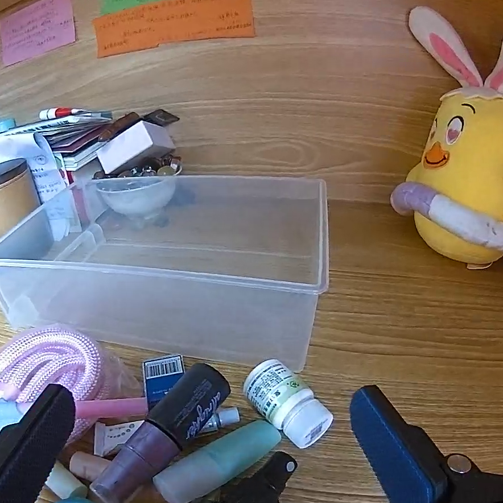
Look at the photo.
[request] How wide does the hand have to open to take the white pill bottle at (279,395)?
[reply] 2.8 centimetres
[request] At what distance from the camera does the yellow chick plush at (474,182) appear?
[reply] 21.9 centimetres
